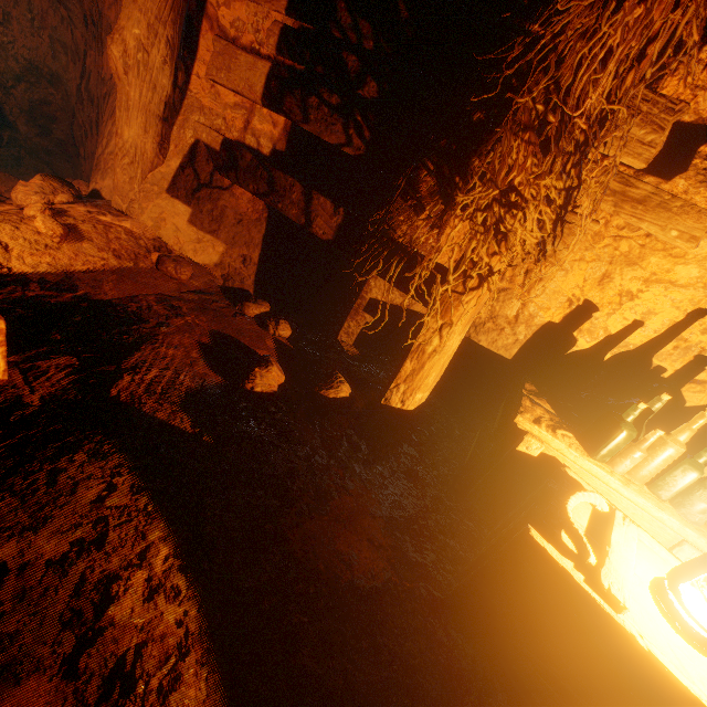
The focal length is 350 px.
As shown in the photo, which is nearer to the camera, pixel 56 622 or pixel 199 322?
pixel 56 622

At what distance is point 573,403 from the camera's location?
249 centimetres

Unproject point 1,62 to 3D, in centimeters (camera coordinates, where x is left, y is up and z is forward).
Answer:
(445, 368, 447)

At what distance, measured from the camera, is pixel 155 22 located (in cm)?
221

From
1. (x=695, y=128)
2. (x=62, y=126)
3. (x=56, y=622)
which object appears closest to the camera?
(x=56, y=622)

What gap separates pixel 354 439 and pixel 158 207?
227 centimetres

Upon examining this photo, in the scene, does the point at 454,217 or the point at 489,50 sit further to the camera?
the point at 489,50

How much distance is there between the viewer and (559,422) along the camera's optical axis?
6.24ft

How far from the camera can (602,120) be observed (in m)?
1.37

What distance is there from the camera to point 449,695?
4.18 ft

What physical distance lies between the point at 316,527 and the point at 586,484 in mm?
1256

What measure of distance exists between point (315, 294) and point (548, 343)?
1.76 m

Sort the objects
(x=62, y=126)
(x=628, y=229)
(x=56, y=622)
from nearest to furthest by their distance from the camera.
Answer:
(x=56, y=622), (x=628, y=229), (x=62, y=126)

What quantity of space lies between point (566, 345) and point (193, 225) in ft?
9.14

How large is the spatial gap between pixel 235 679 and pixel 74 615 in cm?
48

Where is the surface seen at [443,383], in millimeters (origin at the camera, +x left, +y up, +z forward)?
(-723, -244, 2840)

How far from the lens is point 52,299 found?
2020 millimetres

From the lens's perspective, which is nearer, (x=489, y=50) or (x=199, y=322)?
(x=489, y=50)

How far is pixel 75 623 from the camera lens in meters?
0.95

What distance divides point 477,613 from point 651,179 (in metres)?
2.13

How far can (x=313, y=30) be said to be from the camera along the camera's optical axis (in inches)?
89.1

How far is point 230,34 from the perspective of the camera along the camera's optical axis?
240cm

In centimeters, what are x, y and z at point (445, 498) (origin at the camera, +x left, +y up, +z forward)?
(-54, -85, 207)
